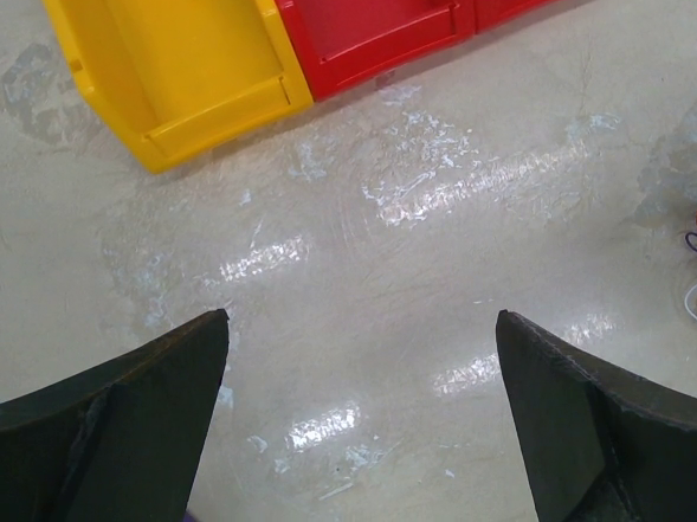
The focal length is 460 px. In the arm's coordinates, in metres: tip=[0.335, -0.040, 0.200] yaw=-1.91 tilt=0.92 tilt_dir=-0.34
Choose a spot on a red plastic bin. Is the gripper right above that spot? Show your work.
Red plastic bin: at (361, 13)
Spot straight below the gripper: (368, 296)
Offset right in the picture ~ -0.007 m
Offset up in the picture ~ 0.209 m
Picture right, in the arm's axes = (cos(yaw), sin(yaw)) = (cos(-1.91), sin(-1.91)) = (-0.333, -0.943)
Picture up, in the arm's axes = (-sin(yaw), cos(yaw)) = (0.943, -0.333)
Move = offset right * picture right + offset up * picture up = -0.007 * (-0.333, -0.943) + 0.209 * (0.943, -0.333) = (0.199, -0.063) m
New position = tip + move = (0.335, -0.040) + (0.199, -0.063) = (0.534, -0.103) m
Distance to move = sqrt(0.199**2 + (-0.063)**2) = 0.209 m
Lined up (within 0.02 m)? 0.209 >= 0.02, so no
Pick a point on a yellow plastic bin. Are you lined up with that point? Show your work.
Yellow plastic bin: at (174, 42)
Spot straight below the gripper: (368, 296)
Offset right in the picture ~ -0.145 m
Offset up in the picture ~ 0.184 m
Picture right, in the arm's axes = (cos(yaw), sin(yaw)) = (cos(-1.91), sin(-1.91)) = (-0.333, -0.943)
Picture up, in the arm's axes = (-sin(yaw), cos(yaw)) = (0.943, -0.333)
Move = offset right * picture right + offset up * picture up = -0.145 * (-0.333, -0.943) + 0.184 * (0.943, -0.333) = (0.222, 0.075) m
New position = tip + move = (0.335, -0.040) + (0.222, 0.075) = (0.557, 0.035) m
Distance to move = sqrt(0.222**2 + 0.075**2) = 0.234 m
Lined up (within 0.02 m)? 0.234 >= 0.02, so no
